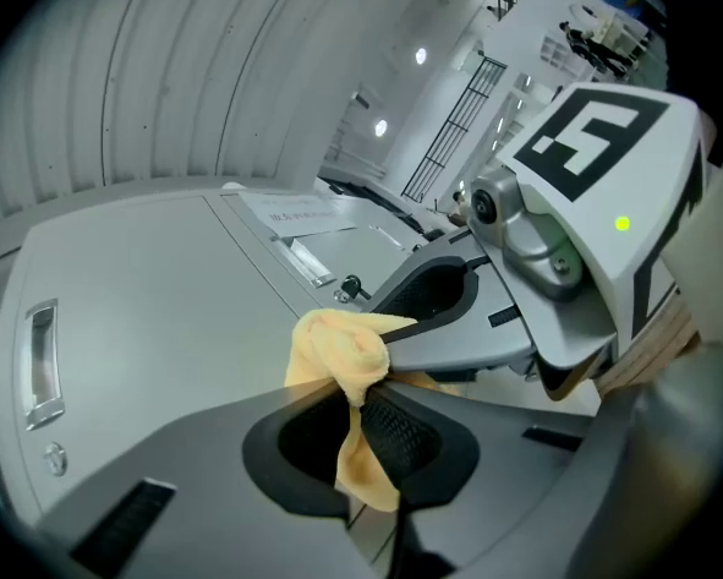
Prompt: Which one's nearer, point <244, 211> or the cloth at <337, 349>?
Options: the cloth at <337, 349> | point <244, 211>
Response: the cloth at <337, 349>

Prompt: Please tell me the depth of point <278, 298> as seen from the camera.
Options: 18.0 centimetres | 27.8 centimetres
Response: 18.0 centimetres

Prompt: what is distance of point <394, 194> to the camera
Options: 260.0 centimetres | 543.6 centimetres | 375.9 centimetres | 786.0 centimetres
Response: 543.6 centimetres

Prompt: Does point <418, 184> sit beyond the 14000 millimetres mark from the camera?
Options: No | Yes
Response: No

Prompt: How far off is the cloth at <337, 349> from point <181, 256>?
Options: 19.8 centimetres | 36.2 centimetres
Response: 19.8 centimetres

